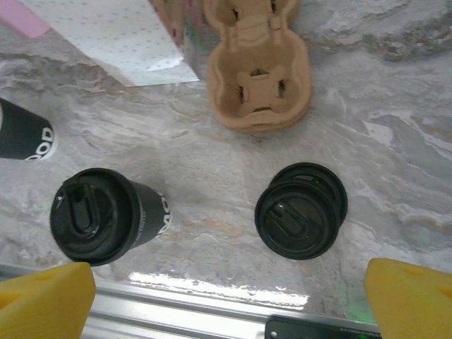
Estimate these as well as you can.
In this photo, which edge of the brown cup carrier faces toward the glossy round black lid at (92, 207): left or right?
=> left
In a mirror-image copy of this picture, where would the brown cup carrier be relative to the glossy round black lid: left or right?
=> left
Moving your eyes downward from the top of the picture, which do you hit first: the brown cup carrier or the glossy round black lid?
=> the brown cup carrier
